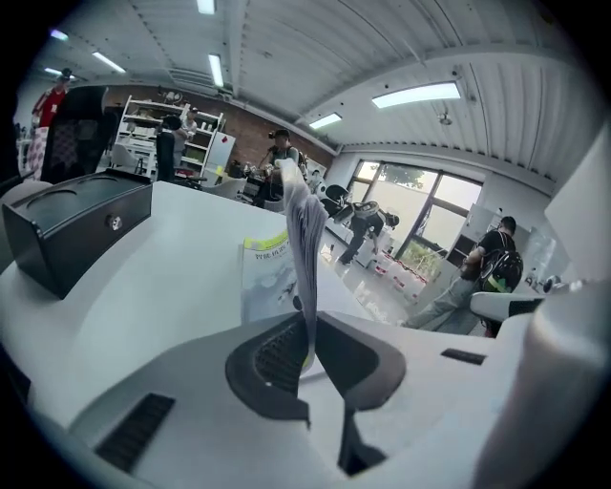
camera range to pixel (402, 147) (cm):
253.7
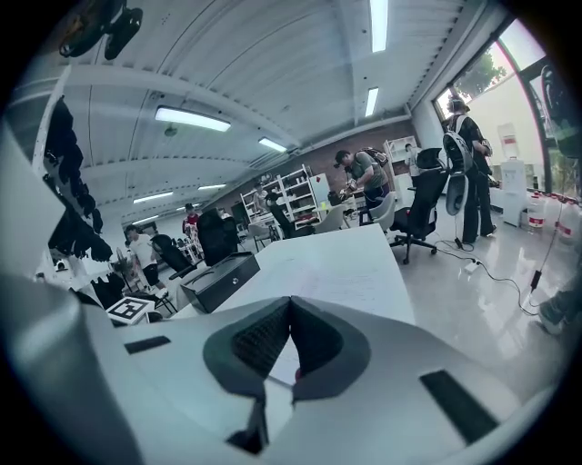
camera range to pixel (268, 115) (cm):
232.0
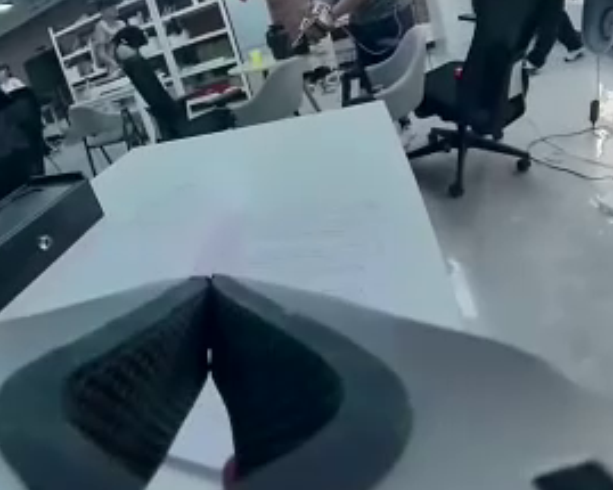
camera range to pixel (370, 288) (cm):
28.9
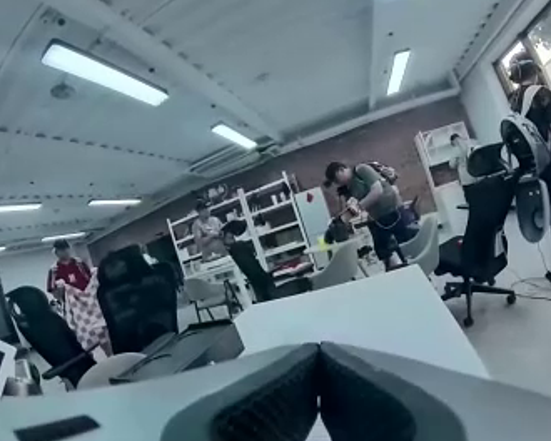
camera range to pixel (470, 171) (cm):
109.1
